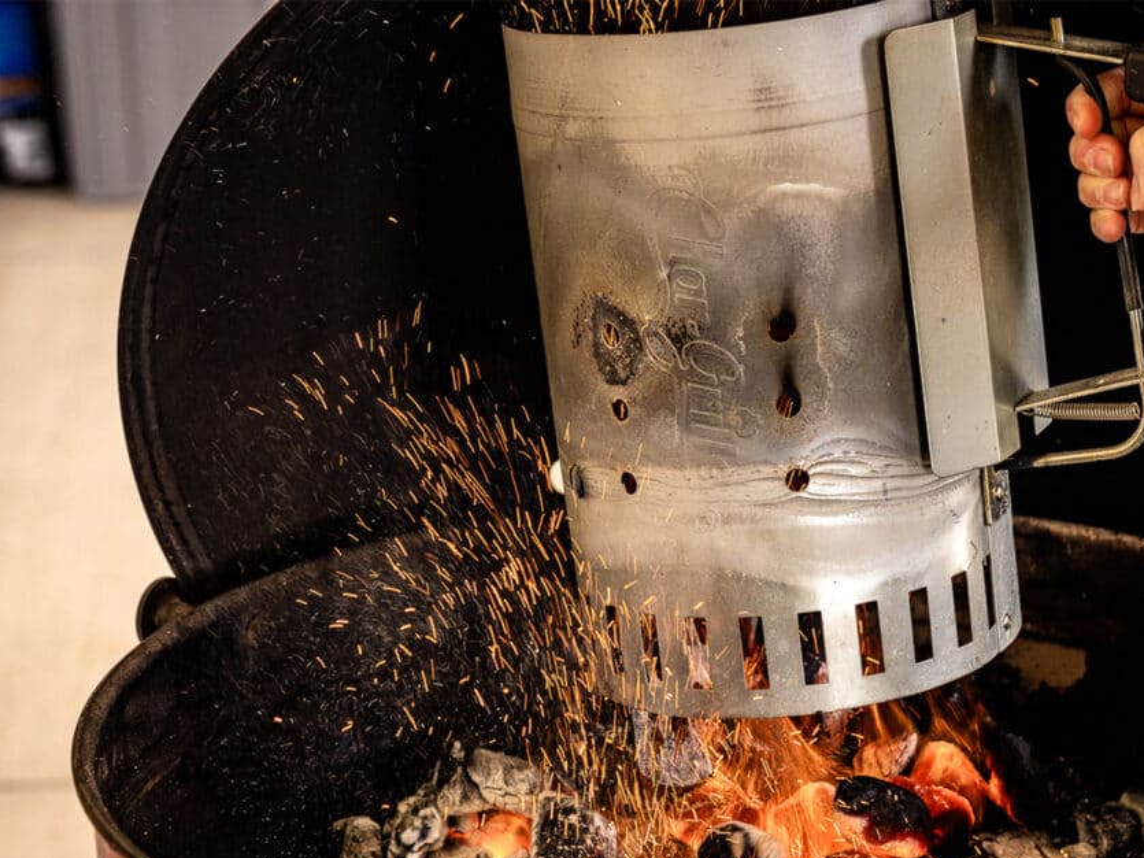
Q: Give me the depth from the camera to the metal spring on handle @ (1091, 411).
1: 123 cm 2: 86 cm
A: 1
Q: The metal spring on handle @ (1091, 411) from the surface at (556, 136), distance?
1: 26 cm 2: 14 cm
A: 1
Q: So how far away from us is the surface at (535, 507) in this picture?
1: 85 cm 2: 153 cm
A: 2
